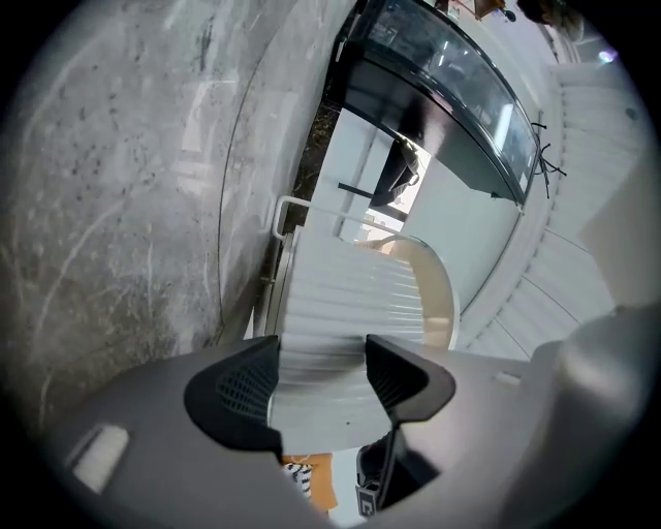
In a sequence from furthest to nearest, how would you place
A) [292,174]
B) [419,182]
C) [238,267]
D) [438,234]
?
[438,234]
[419,182]
[292,174]
[238,267]

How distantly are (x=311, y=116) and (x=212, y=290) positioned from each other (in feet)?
2.236

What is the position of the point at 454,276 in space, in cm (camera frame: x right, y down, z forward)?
(139.9, 17.0, 145.2)

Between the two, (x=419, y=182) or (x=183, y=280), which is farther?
(x=419, y=182)

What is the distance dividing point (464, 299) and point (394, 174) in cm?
204.7

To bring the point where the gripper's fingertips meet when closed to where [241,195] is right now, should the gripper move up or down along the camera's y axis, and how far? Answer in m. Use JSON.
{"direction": "up", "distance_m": 0.118}

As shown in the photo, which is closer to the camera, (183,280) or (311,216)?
(183,280)

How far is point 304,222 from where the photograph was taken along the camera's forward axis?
0.803 metres

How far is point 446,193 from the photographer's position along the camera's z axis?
1.002 metres

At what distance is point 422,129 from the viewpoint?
0.493 metres

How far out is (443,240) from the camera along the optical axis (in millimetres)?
1200

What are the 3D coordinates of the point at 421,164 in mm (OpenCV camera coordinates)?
(656, -678, 902)

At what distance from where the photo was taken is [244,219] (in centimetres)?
16.8

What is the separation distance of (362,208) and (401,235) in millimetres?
416

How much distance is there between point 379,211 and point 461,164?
0.589m

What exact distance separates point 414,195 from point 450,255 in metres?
0.759

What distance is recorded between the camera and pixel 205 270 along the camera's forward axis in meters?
0.104

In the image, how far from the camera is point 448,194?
1.007 metres

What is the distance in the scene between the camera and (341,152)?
2.197 ft

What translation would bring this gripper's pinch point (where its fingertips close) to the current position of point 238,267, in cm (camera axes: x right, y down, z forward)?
(-12.8, -4.5, 8.1)

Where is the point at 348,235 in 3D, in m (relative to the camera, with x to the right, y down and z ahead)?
(0.112, -0.146, 0.861)

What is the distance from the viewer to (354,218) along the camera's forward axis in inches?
15.61

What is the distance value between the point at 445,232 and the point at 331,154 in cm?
115.8

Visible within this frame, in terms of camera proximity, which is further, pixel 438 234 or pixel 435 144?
pixel 438 234

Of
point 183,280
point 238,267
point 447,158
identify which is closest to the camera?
point 183,280

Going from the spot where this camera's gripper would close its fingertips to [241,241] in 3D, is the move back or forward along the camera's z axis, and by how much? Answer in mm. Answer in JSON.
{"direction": "forward", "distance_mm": 68}

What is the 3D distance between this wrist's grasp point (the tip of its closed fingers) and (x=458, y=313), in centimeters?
36.9
